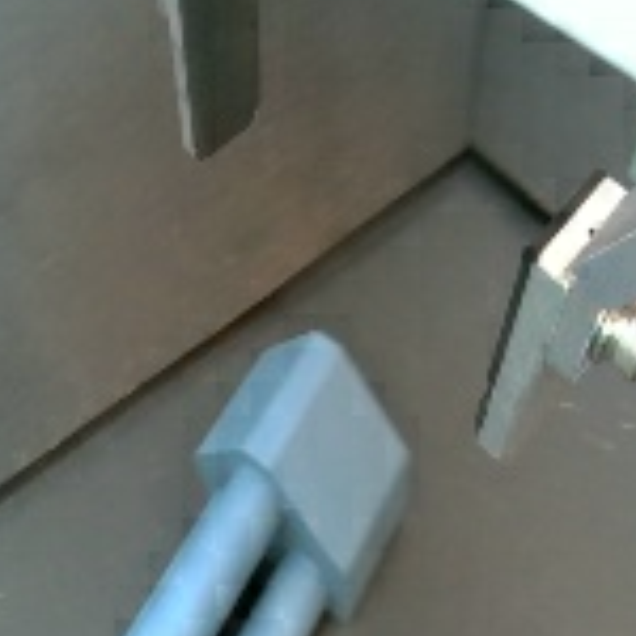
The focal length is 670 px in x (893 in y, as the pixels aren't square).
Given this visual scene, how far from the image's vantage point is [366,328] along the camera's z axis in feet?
0.983

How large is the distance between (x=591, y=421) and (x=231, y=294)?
0.157 metres

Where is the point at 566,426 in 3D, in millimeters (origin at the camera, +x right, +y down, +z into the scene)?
(101, 33, 270)

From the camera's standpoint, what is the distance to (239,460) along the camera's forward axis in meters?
0.202

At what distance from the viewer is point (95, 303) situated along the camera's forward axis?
0.880 ft

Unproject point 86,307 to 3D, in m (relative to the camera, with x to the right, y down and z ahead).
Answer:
(-0.093, -0.003, 0.267)

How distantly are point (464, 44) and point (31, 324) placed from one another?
232 mm

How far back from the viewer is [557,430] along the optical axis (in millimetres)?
269

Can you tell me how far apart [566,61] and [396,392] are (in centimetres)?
15.0

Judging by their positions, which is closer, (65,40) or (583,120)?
(65,40)

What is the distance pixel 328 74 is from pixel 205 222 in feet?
0.259

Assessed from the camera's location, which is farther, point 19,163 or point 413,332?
point 413,332

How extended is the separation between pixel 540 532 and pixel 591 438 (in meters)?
0.041

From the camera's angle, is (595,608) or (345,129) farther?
(345,129)

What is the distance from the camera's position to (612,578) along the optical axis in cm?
23.5

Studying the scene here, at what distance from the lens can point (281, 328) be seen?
301mm

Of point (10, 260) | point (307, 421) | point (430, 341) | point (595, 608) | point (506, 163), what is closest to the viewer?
point (307, 421)

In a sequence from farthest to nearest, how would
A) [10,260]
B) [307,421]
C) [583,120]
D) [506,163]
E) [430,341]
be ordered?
[506,163] → [583,120] → [430,341] → [10,260] → [307,421]

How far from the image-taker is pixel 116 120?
272mm

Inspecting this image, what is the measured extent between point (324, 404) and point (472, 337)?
0.111 metres

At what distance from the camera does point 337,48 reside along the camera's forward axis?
314 mm

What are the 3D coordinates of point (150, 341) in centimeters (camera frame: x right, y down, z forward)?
(-7.0, 0.8, 27.8)

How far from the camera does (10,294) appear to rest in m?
0.254
